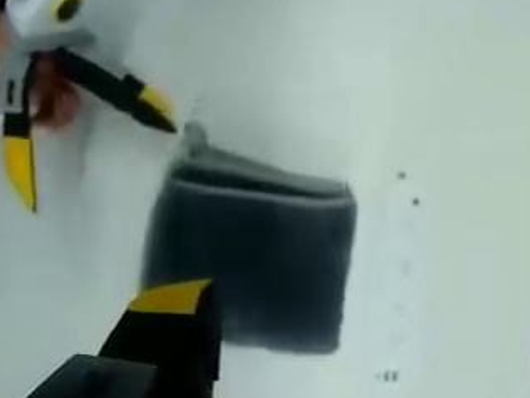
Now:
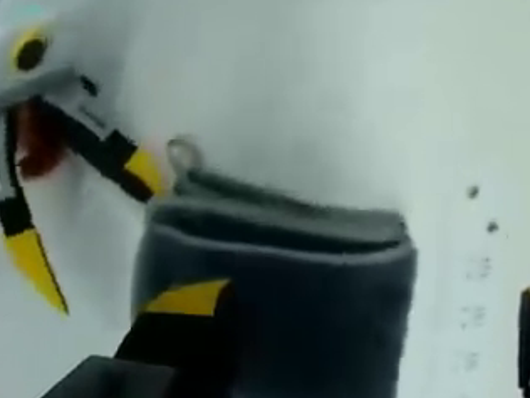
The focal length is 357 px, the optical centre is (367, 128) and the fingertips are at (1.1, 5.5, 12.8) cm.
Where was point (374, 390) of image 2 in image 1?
[325, 310]
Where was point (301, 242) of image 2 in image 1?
[277, 189]
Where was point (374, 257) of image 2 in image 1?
[325, 201]
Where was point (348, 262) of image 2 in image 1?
[307, 203]
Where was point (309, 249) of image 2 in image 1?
[281, 191]
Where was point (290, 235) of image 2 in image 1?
[269, 185]
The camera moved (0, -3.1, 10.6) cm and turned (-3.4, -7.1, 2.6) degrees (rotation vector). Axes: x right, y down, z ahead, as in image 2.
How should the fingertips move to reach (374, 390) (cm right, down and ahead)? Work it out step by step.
Match in image 1: (325, 310)
Lens distortion: too large to triangulate
Depth by eye ~ 17.8 cm
Right of the camera ~ 0.5 cm
Down from the camera ~ 16.2 cm
Offset = (right, down, depth) - fingertips = (0.5, 16.2, 17.8) - (1.1, 5.5, 12.8) = (-0.6, 10.7, 5.0) cm
Between the fingers? no
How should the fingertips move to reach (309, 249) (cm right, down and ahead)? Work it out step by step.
Match in image 1: (281, 191)
Lens distortion: small
Without the rotation = (281, 191) rotated by (3.4, 7.1, -2.6) degrees = (330, 171)
Shift in y = 171 - 249 = -78 px
Pixels from centre = 171 - 128 = 43 px
Depth = (focal length * move down - pixels from centre * move ahead) / shift = (357 * (-3.1) - 43 * 10.6) / (-78) = (-1106.7 - 455.8) / (-78) = -1562.5 / (-78) = 20.0 cm
Right of the camera ~ -3.4 cm
Down from the camera ~ 7.1 cm
Offset = (right, down, depth) - fingertips = (-3.4, 7.1, 20.0) - (1.1, 5.5, 12.8) = (-4.5, 1.6, 7.2) cm
Between the fingers? no
